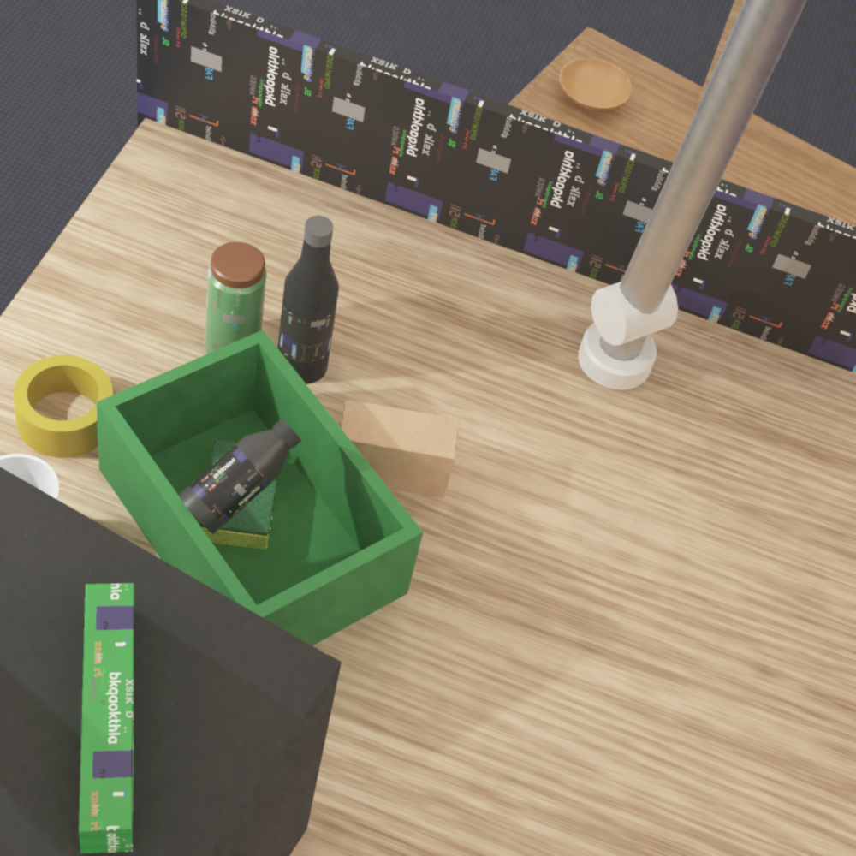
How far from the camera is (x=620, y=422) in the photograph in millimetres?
1831

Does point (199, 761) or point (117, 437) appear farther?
point (117, 437)

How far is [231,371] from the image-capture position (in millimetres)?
1679

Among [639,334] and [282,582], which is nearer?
[282,582]

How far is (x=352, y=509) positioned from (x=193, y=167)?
578 millimetres

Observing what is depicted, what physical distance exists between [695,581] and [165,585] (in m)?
0.69

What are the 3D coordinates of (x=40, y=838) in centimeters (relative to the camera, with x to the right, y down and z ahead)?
(-27.3, 28.9, 110.0)

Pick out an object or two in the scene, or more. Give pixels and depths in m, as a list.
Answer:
- jar (234, 294): 1.691 m
- bottle (310, 304): 1.687 m

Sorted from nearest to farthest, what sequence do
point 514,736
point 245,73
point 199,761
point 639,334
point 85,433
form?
point 199,761 → point 514,736 → point 85,433 → point 639,334 → point 245,73

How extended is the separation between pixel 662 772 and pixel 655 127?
1.62 m

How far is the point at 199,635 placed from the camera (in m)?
1.21

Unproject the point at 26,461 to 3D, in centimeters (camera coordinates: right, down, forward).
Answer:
(-40.6, 3.4, 157.6)

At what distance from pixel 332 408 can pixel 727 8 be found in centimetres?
243.6

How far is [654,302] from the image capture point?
1.76m

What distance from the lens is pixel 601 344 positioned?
72.73 inches

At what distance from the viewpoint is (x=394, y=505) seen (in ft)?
5.15

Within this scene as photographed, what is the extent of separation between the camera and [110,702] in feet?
3.69

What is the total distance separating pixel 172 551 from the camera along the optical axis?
1.59 m
